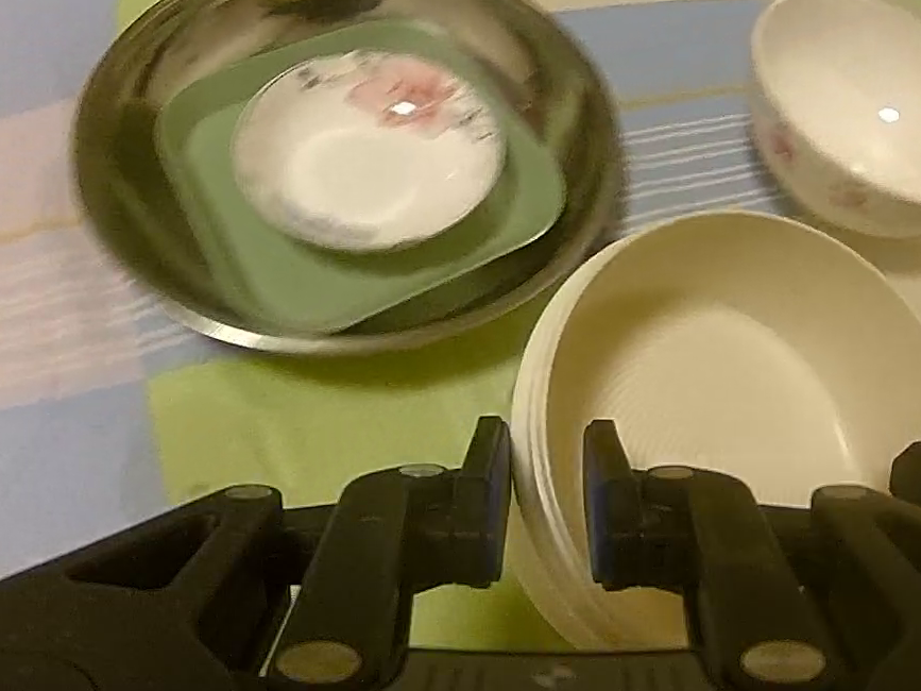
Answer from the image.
The white floral bowl near (368,147) is roughly 10.6 centimetres across.
Depth-wise, of the white floral bowl near (368,147) and the green square plate near (314,291), the nearer is the green square plate.
